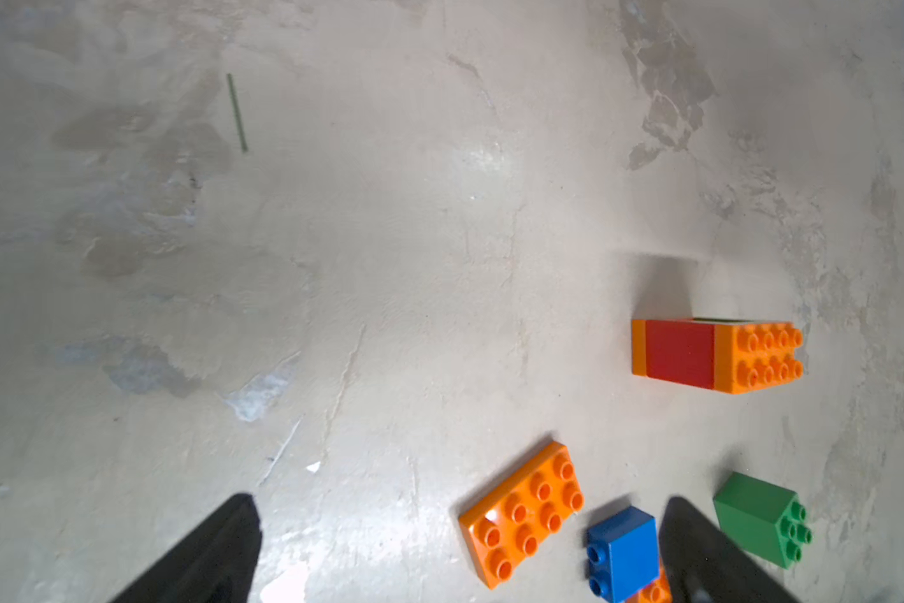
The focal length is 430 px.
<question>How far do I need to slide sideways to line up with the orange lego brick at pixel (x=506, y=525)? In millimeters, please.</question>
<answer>19mm right</answer>
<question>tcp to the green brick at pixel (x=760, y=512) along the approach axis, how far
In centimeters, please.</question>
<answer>Approx. 11.5cm</answer>
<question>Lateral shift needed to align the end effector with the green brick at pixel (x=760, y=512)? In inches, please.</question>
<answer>7.4in right</answer>
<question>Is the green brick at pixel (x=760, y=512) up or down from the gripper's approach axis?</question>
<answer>Down</answer>
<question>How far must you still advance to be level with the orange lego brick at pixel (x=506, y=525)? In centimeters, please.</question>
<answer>Approx. 6.2cm</answer>
